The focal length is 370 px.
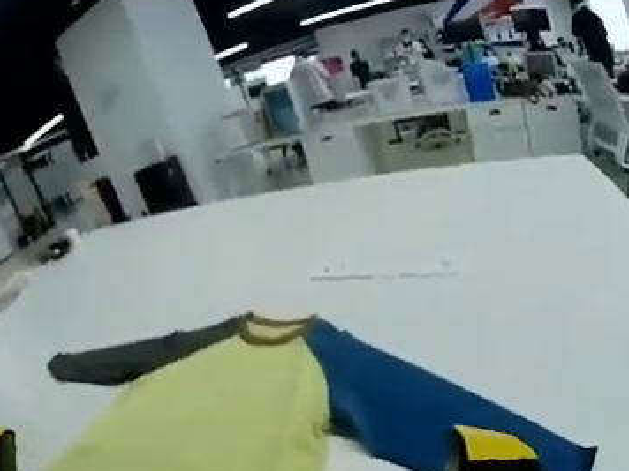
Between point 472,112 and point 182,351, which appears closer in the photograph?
point 182,351

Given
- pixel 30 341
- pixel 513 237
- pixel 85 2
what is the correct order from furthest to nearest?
pixel 85 2 > pixel 30 341 > pixel 513 237

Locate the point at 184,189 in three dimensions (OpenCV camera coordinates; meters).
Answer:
(-1.054, -0.393, 2.943)

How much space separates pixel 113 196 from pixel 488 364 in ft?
12.673

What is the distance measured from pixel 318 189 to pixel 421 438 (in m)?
0.970

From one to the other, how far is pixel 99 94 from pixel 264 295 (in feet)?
10.455

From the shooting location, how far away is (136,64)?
265.1 cm

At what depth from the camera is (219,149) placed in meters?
3.269

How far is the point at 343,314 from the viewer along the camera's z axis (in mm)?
586

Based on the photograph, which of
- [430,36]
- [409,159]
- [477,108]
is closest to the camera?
[477,108]

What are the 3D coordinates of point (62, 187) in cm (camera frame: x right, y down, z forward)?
(-416.0, -91.4, 525.1)

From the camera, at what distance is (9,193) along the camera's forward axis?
4931 millimetres

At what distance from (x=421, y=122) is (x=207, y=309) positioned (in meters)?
4.616

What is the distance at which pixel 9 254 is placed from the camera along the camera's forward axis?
15.731ft

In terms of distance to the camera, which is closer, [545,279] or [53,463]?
[53,463]

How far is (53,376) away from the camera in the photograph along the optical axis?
0.588m

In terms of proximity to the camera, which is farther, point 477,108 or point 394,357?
point 477,108

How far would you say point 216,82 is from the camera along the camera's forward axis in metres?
3.389

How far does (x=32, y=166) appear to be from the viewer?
5.130 m

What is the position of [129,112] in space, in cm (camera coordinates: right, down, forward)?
(-155.6, -113.3, 288.0)

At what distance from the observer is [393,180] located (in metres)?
1.121

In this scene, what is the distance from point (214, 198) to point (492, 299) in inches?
116.18

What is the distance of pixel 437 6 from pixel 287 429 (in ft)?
24.192
